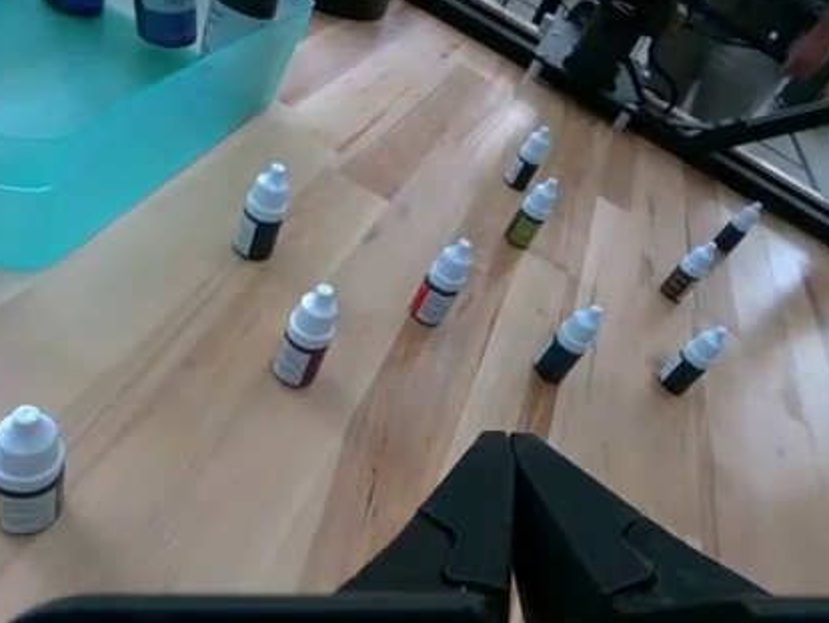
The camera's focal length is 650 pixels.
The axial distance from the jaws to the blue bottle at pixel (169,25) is thirteen inches.
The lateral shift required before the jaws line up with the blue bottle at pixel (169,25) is seven inches left.
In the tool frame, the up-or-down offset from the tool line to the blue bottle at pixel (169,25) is four inches up.
